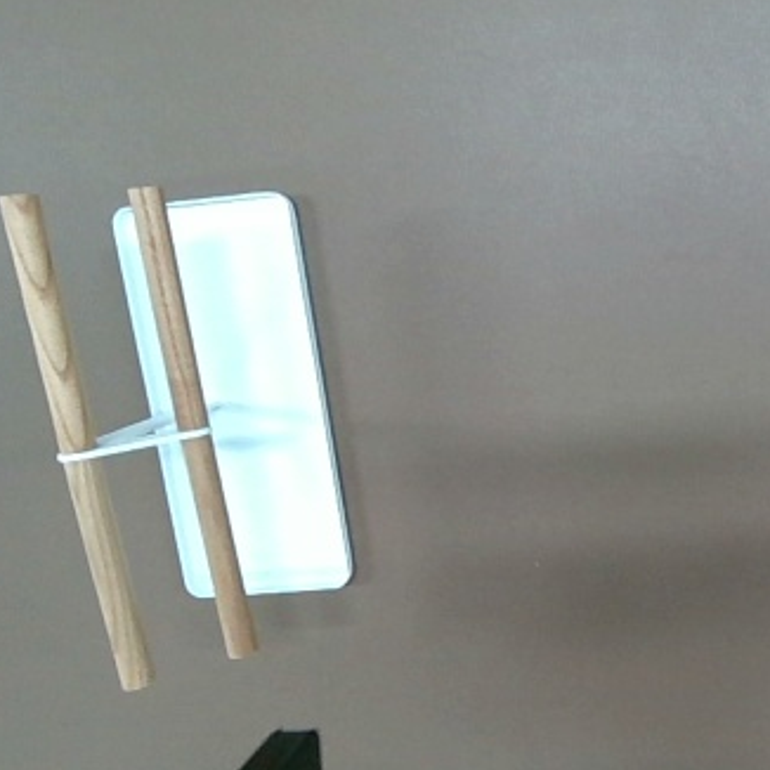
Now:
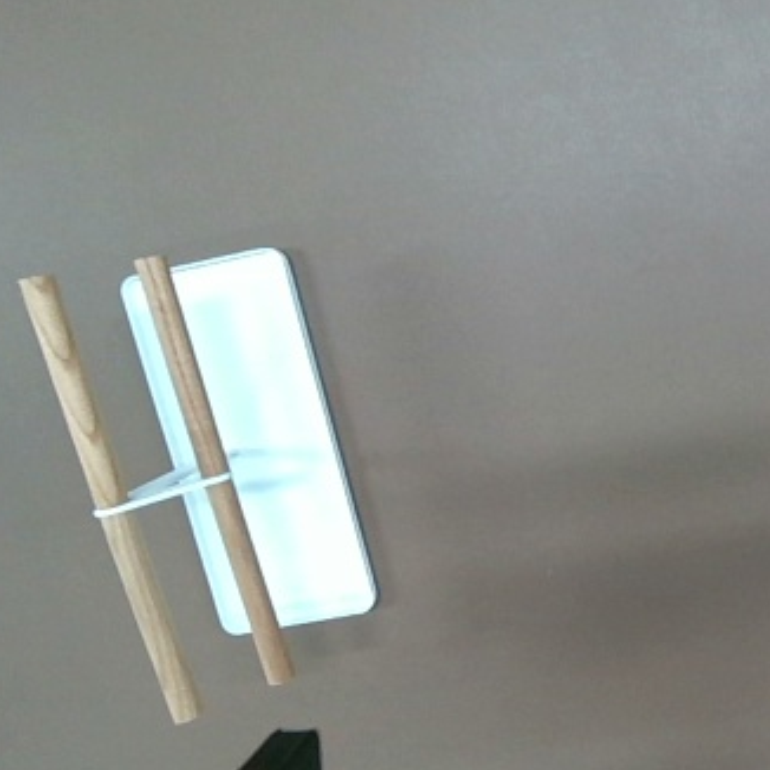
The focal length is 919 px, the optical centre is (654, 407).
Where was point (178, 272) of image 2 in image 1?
[174, 208]
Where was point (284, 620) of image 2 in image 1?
[251, 588]
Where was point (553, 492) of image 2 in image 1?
[550, 481]
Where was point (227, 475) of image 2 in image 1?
[206, 430]
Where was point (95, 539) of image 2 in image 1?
[56, 485]
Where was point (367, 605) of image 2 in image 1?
[341, 581]
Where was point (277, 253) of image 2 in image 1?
[283, 199]
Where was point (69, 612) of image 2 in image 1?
[24, 556]
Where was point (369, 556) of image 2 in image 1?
[349, 529]
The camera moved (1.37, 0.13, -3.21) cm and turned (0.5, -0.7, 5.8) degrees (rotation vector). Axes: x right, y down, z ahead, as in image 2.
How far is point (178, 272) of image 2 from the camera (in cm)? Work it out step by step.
Same point in image 1: (174, 208)
Lens distortion: small
Corrected for the turn = (174, 208) rotated by (-0.5, 0.7, -5.8) degrees = (172, 266)
Disparity in x = 172 − 178 = -6 px, too small to triangulate
Depth ≈ 56.6 cm
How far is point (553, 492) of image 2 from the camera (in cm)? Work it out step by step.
Same point in image 1: (550, 481)
Lens distortion: small
Corrected for the turn = (550, 481) rotated by (-0.5, 0.7, -5.8) degrees = (570, 499)
Disparity in x = 570 − 553 = 17 px
Pixels from centre = 570 − 654 = -84 px
Depth = (focal length × move right − pixels from centre × move ahead) / disparity = (919 × 1.37 − (-84) × (-3.21)) / 17 = (1259.03 − 269.64) / 17 = 989.39 / 17 = 58.2 cm
